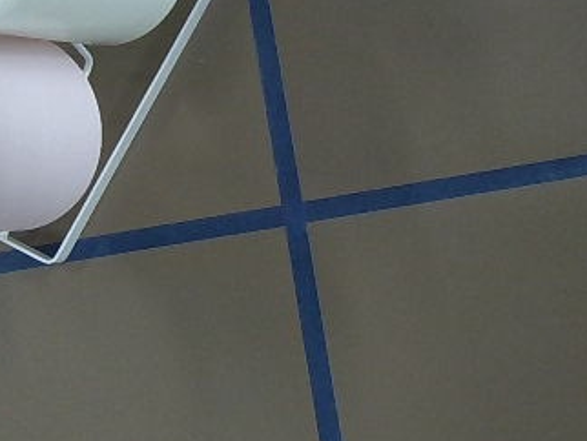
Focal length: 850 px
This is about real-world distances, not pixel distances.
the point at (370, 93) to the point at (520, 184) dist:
0.082 m
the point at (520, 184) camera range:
0.395 m
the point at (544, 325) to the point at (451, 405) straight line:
0.056 m
